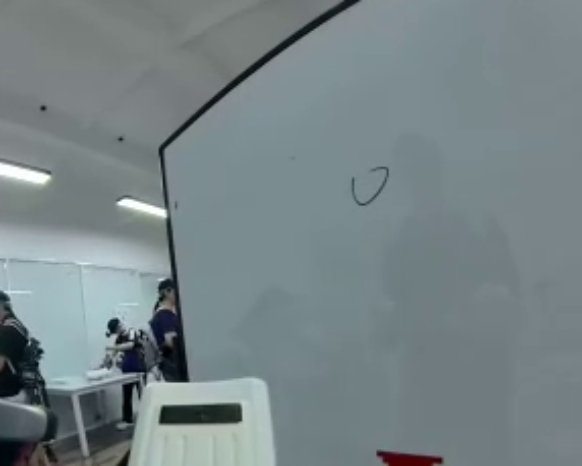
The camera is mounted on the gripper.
The actual distance between pixel (351, 261) and pixel (300, 403) is close to 0.298 m.
Of pixel (477, 316) and pixel (351, 261), the camera is farther from pixel (351, 261).
The actual distance between pixel (310, 294) and pixel (477, 316) is close to 0.293 m.
